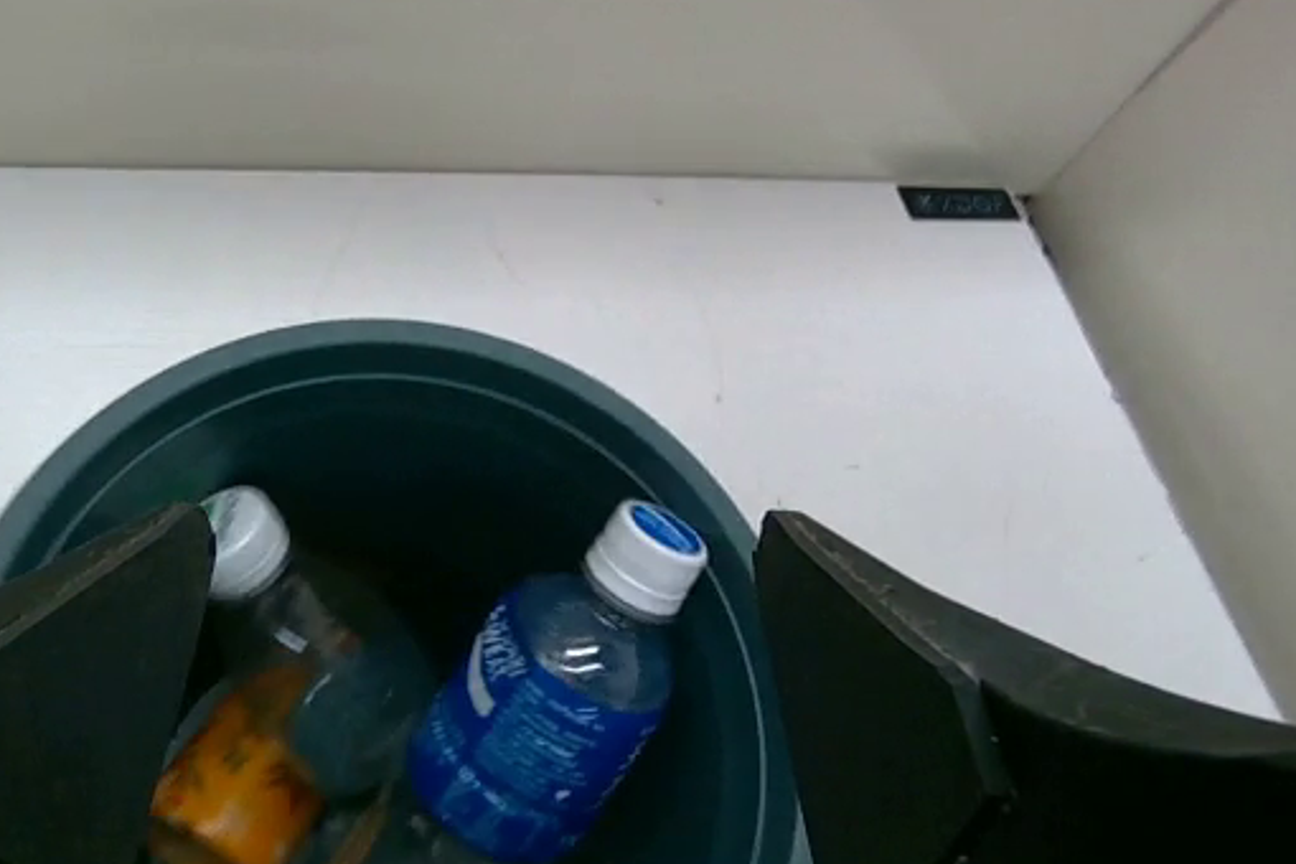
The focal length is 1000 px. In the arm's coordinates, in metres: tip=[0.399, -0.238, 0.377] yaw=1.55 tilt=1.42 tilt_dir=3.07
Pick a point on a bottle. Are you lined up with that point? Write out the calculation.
Bottle: pixel (321, 702)
Going straight down, the gripper lands at: (297, 813)
Offset right in the image ≈ 0.001 m
Offset up in the image ≈ 0.032 m
Image right, in the arm's axes = (cos(yaw), sin(yaw)) = (cos(1.55), sin(1.55)) = (0.021, 1.000)
Image up, in the arm's axes = (-sin(yaw), cos(yaw)) = (-1.000, 0.021)
Move = offset right * image right + offset up * image up = 0.001 * (0.021, 1.000) + 0.032 * (-1.000, 0.021) = (-0.032, 0.002) m
Target = tip + move = (0.399, -0.238) + (-0.032, 0.002) = (0.367, -0.236) m
Distance to move = sqrt((-0.032)^2 + 0.002^2) = 0.032 m
Lined up (within 0.02 m)? 0.032 >= 0.02, so no
